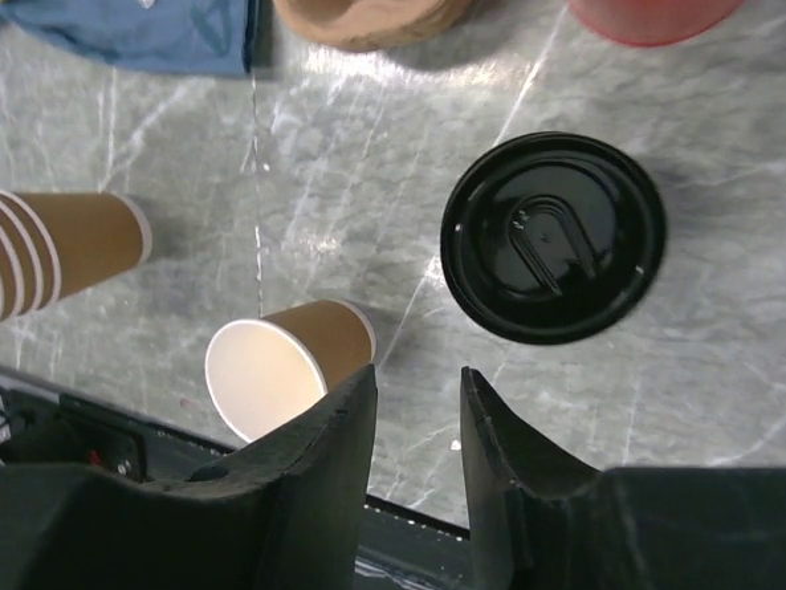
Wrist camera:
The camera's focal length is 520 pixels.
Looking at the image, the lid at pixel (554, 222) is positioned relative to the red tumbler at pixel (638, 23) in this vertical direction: down.
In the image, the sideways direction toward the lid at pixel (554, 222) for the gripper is right.
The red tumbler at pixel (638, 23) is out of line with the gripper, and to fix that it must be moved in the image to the left.
